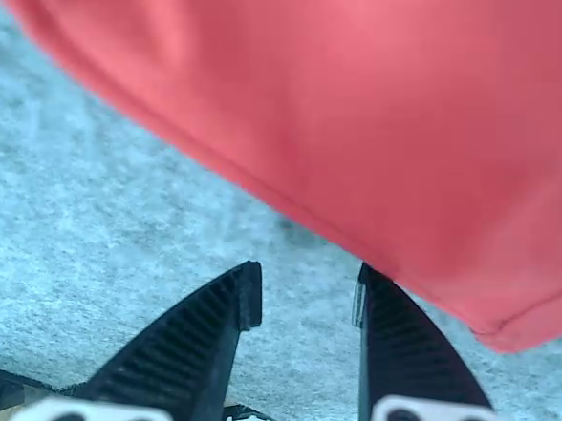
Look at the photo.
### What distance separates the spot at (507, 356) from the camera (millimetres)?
154

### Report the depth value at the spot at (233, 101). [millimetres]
98

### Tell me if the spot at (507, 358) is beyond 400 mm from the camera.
No.

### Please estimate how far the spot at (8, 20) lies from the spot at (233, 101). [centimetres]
5.1

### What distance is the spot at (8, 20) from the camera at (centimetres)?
9.3

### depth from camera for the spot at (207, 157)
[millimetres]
110

